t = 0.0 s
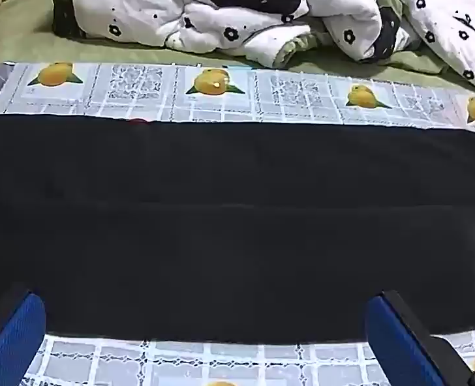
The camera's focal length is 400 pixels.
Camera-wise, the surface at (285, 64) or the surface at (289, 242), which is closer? surface at (289, 242)
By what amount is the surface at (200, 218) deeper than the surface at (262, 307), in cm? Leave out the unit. 5.0
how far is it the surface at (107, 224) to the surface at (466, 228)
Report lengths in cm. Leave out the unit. 37.9
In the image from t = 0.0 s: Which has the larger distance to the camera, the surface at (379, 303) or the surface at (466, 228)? surface at (466, 228)
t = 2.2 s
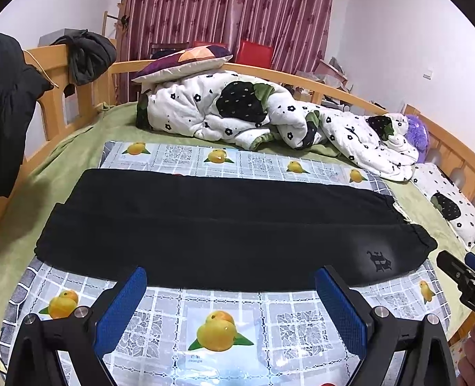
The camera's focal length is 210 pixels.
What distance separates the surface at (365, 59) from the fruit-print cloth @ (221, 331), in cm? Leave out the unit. 251.3
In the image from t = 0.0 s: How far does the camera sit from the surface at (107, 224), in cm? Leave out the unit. 36.5
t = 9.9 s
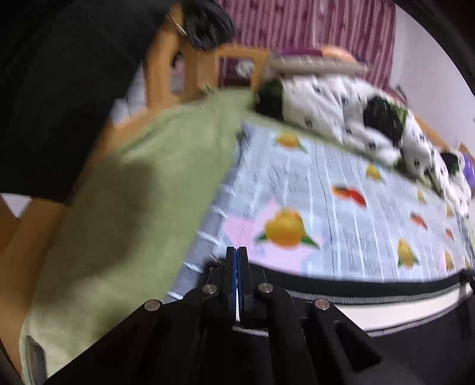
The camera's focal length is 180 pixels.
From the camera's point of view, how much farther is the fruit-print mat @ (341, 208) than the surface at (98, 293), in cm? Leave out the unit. 13.9
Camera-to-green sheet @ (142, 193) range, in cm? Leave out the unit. 24.0
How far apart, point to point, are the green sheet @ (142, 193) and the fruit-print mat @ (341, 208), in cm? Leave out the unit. 31.2
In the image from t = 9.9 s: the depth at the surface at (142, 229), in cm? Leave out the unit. 19.8
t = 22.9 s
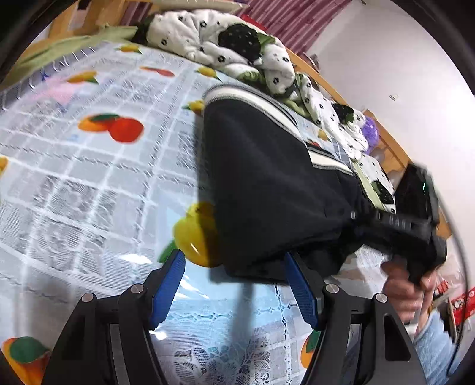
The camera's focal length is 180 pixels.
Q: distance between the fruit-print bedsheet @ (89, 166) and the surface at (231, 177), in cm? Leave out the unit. 12.9
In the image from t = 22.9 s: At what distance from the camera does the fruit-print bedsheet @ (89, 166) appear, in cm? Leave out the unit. 12.1
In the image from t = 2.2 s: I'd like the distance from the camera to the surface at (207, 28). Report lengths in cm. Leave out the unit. 173.9
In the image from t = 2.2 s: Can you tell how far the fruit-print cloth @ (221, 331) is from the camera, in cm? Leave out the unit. 24.5
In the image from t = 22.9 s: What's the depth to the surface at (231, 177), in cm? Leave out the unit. 14.8
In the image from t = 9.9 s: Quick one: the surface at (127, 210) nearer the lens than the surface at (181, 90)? yep
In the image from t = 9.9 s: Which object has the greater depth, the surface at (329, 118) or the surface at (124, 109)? surface at (329, 118)
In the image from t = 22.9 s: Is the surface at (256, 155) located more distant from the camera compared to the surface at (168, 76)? nope
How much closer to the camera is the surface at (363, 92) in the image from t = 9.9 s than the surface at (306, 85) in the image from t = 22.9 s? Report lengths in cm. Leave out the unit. 26.5
